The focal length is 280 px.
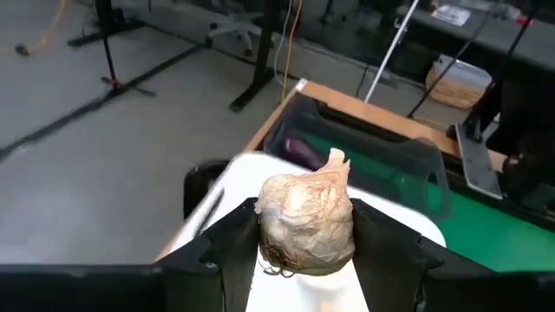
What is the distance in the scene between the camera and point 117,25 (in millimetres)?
2264

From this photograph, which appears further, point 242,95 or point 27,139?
point 242,95

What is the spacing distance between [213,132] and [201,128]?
7.4cm

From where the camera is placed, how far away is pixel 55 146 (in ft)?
4.43

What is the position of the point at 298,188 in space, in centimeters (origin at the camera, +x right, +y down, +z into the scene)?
(0.6, 1.0, 9.6)

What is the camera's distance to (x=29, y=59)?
5.868 ft

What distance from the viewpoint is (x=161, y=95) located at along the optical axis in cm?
179.0

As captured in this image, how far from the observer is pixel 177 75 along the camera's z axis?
1990mm

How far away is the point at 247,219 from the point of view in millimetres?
82

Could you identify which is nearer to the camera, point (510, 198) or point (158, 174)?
point (510, 198)

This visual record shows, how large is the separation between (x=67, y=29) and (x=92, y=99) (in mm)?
975

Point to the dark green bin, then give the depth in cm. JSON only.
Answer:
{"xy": [381, 160], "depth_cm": 39.5}

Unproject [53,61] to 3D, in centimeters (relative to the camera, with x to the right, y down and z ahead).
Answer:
(-148.9, -63.6, 182.2)

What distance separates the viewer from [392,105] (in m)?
2.32

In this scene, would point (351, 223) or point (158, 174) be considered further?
point (158, 174)

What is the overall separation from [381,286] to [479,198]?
16.33 inches

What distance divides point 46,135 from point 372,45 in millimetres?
2795

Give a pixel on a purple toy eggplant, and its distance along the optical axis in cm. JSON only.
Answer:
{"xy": [303, 151], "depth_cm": 34.0}

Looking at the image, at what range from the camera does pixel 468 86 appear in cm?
220.0
